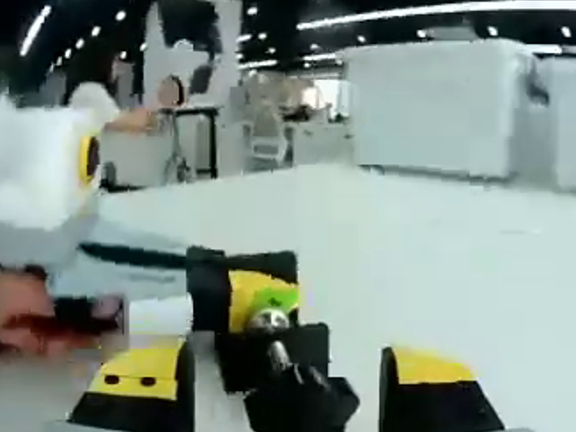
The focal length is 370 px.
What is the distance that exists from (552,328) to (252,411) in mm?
190

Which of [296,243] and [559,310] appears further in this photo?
[296,243]

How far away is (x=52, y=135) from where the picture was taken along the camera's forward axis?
13.4 cm

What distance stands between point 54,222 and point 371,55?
75.1cm

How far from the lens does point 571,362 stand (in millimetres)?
148

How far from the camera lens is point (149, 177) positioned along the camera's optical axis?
2032 mm

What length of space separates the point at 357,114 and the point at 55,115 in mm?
760

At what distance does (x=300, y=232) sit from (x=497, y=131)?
46.9cm

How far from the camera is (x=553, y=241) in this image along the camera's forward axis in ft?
1.064

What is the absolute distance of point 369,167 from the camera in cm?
85.9

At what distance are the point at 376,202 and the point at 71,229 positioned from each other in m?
0.437

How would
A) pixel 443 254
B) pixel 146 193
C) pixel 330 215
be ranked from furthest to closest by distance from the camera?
1. pixel 146 193
2. pixel 330 215
3. pixel 443 254

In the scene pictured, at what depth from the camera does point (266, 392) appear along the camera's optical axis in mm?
106

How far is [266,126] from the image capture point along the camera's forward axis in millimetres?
3228

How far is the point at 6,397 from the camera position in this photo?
0.432 feet

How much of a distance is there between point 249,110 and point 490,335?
3310 millimetres

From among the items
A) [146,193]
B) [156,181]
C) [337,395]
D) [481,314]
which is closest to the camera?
[337,395]

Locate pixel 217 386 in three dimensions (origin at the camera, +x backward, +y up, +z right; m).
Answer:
(-0.168, -0.085, -0.034)

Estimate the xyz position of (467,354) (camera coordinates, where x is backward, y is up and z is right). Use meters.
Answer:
(-0.178, -0.079, 0.096)

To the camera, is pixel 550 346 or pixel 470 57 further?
pixel 470 57

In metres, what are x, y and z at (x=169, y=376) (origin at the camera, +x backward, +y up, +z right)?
(-0.089, -0.043, -0.031)

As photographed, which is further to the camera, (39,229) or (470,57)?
(470,57)

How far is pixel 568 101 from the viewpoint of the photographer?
0.494 metres
